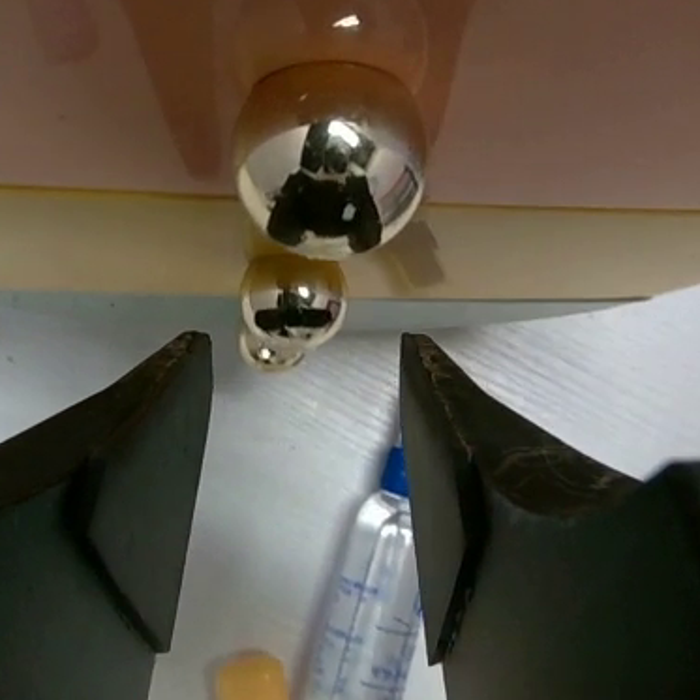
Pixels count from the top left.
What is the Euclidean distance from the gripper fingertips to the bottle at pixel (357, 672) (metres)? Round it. 0.15
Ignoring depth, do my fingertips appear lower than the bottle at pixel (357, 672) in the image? no
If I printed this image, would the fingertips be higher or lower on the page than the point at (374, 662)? higher
